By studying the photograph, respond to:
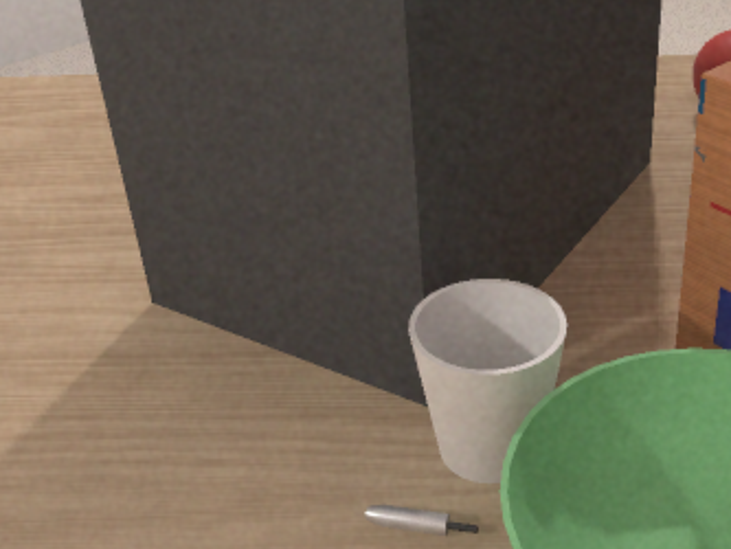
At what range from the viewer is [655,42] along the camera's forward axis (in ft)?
2.254

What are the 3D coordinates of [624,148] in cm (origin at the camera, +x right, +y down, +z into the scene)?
(17.3, -8.4, 69.1)

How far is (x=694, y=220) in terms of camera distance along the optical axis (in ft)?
1.663

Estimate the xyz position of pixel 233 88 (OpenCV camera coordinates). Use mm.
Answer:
(-63, -90, 511)

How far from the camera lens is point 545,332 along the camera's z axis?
1.624ft

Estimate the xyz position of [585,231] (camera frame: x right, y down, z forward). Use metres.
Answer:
(0.141, -0.028, 0.669)

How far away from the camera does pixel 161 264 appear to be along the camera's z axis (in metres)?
0.623

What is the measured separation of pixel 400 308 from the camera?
0.522 m

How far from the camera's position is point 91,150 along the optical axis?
2.727ft

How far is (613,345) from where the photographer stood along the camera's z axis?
0.576 metres

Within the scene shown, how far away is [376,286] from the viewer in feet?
1.719

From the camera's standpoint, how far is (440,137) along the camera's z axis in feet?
1.576
